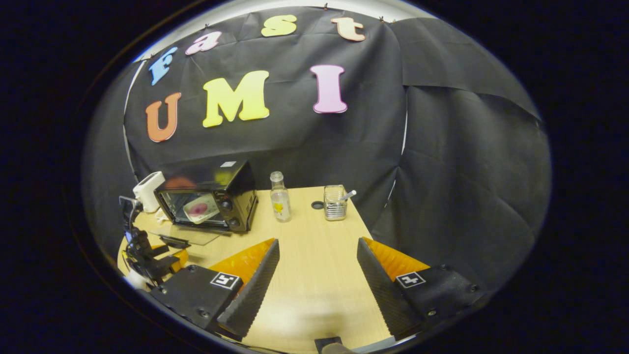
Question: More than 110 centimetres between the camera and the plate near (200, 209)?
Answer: no

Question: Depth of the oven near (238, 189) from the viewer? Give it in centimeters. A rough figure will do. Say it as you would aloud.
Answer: forty-five centimetres

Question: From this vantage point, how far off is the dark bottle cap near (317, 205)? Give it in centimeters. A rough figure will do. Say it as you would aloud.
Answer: sixty-two centimetres

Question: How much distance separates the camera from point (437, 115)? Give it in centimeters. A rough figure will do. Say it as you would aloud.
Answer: fifty-three centimetres

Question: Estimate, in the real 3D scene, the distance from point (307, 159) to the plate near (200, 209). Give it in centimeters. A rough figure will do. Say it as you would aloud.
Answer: fifty-eight centimetres

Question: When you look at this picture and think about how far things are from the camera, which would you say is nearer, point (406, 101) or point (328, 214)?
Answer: point (328, 214)

